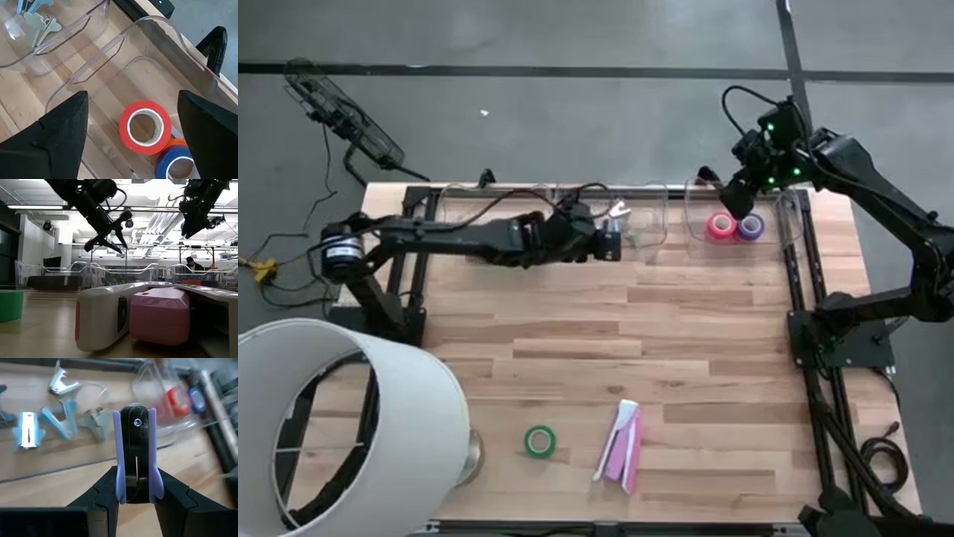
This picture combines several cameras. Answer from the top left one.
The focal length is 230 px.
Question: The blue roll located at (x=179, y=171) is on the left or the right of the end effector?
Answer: right

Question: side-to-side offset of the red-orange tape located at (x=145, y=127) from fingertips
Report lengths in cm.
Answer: 3.2 cm to the right

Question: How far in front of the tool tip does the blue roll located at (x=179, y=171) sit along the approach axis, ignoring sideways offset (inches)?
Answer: 4.8 in

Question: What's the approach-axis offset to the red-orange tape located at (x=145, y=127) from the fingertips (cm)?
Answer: 16.3 cm

